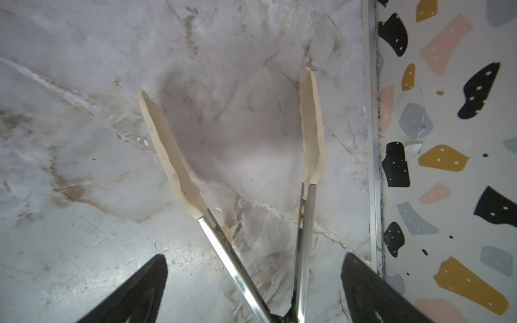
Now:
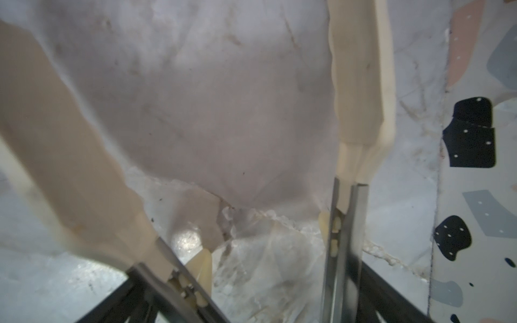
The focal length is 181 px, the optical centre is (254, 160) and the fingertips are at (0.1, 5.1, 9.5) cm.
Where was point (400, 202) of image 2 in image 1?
[346, 204]
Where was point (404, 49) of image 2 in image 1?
[341, 115]
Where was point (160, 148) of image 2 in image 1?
[207, 162]
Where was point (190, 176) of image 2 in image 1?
[221, 179]
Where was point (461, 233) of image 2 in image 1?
[398, 234]
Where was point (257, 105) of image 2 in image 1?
[260, 142]
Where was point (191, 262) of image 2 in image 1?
[222, 227]
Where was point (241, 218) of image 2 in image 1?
[248, 207]
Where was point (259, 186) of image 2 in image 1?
[260, 188]
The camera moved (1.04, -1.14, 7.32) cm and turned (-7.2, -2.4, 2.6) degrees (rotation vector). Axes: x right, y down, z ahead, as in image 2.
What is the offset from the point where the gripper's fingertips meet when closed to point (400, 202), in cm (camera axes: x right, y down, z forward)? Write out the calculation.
Match in image 1: (346, 204)
Lens distortion: small
With the camera's turn undone = (346, 204) rotated by (7.2, 2.4, -2.6) degrees = (355, 177)
Parallax in x = 355 - 400 = -45 px
Pixels from centre = 355 - 254 = 101 px
Depth = (focal length * move right - pixels from centre * move ahead) / parallax = (181 * 1.04 - 101 * 7.32) / (-45) = (188.24 - 739.32) / (-45) = -551.08 / (-45) = 12.2 cm
Right of the camera = (x - centre x) * depth / focal length = (400 - 254) * 12.2 / 181 = 9.8 cm
Down from the camera = (y - centre y) * depth / focal length = (202 - 160) * 12.2 / 181 = 2.8 cm
Offset = (right, down, depth) - fingertips = (9.8, 2.8, 12.2) - (0.1, 5.1, 9.5) = (9.7, -2.3, 2.7) cm
Between the fingers? no
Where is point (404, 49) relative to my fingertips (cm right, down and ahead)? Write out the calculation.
Match in image 1: (341, 115)
Lens distortion: small
With the camera's turn undone = (341, 115) rotated by (7.2, 2.4, -2.6) degrees = (352, 84)
Parallax in x = 352 - 404 = -52 px
Pixels from centre = 352 - 254 = 98 px
Depth = (focal length * move right - pixels from centre * move ahead) / parallax = (181 * 1.04 - 98 * 7.32) / (-52) = (188.24 - 717.36) / (-52) = -529.12 / (-52) = 10.2 cm
Right of the camera ~ 8.5 cm
Down from the camera ~ -5.9 cm
Offset = (right, down, depth) - fingertips = (8.5, -5.9, 10.2) - (0.1, 5.1, 9.5) = (8.4, -11.0, 0.7) cm
Between the fingers? no
